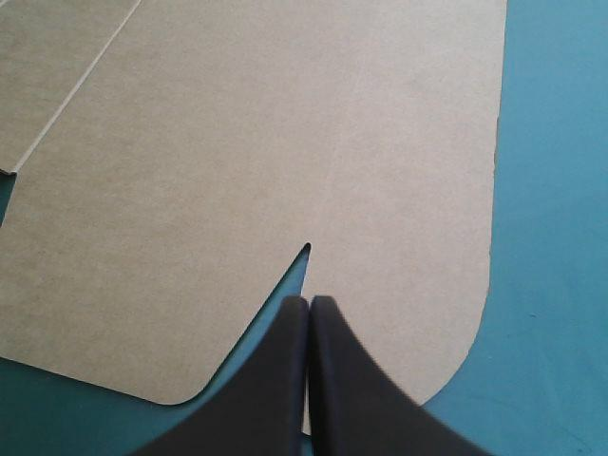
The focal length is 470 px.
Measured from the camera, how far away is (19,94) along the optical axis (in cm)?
31.0

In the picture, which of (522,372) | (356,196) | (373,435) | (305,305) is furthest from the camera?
(356,196)

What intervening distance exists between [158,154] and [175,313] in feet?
0.340

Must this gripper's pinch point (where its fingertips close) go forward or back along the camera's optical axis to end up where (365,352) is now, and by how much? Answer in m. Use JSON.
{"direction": "back", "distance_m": 0.031}

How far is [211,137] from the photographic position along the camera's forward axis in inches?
11.84

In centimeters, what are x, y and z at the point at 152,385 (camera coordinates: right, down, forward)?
(-7.1, 8.5, 22.4)

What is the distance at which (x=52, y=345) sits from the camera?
0.231 meters

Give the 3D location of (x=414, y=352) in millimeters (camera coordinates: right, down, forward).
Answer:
(57, 74, 239)

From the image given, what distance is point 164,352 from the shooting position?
0.762ft

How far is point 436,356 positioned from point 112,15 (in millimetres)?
324

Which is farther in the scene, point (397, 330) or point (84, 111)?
point (84, 111)

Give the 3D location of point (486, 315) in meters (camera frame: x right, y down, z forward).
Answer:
(0.098, 0.058, 0.251)

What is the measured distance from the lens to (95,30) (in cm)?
34.5

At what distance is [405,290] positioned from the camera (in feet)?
0.838

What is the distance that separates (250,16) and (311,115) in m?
0.108

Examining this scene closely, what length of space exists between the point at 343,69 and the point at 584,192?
17.7 cm

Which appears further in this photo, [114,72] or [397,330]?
[114,72]

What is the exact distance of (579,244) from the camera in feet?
0.904

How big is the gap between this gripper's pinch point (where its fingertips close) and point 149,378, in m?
0.137

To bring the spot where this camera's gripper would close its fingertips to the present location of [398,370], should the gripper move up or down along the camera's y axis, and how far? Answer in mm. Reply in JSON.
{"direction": "down", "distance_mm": 50}

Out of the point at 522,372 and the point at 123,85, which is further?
the point at 123,85

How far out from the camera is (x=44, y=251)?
0.838 ft

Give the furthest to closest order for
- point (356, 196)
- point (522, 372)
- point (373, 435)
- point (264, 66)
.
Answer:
1. point (264, 66)
2. point (356, 196)
3. point (522, 372)
4. point (373, 435)

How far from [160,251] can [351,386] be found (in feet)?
0.658

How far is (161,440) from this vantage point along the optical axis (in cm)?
6.1

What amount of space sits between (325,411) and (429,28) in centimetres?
35.1

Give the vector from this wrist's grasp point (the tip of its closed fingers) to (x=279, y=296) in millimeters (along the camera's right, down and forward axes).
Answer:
(-14, 16, 127)
